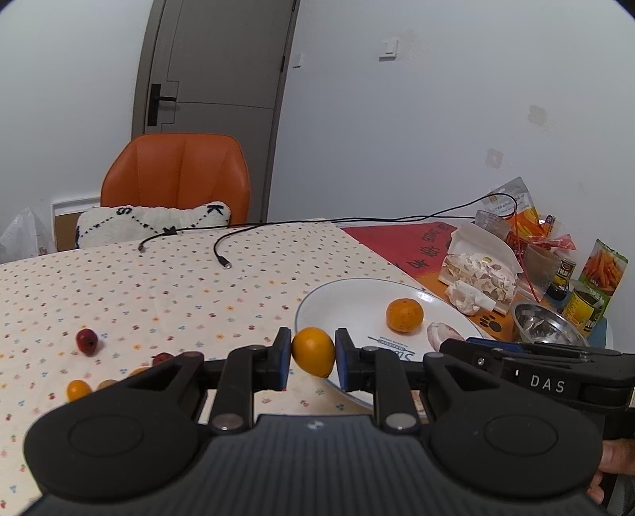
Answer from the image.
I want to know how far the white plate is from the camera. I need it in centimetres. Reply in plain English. Close to 33.6 cm.
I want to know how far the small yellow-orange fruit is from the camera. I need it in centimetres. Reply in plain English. Close to 13.4 cm.
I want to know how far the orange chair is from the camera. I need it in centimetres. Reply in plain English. Close to 82.1 cm.
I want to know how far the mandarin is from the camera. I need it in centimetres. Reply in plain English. Close to 31.5 cm.
